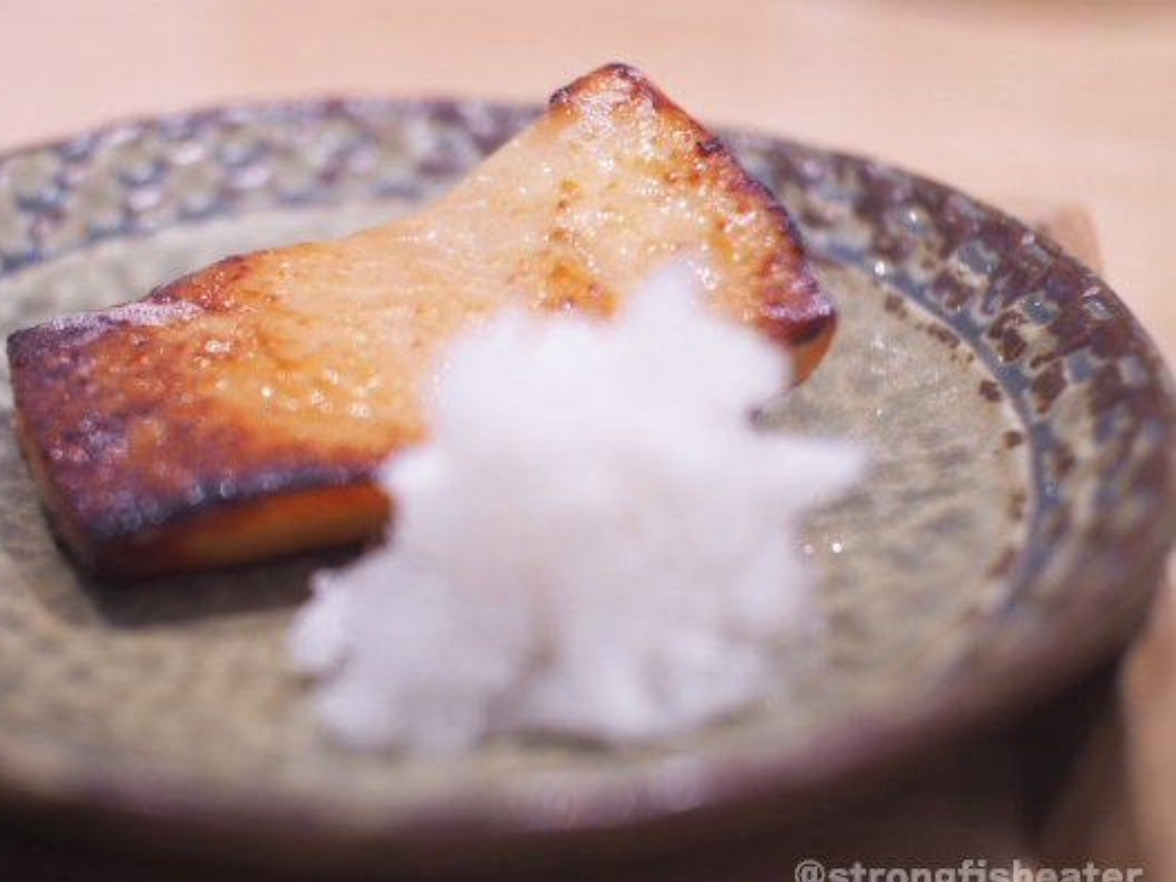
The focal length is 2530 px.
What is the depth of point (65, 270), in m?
0.334
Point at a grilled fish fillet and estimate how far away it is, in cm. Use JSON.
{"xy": [368, 326], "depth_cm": 29.7}
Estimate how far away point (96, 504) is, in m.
0.275
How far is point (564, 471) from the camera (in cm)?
24.5
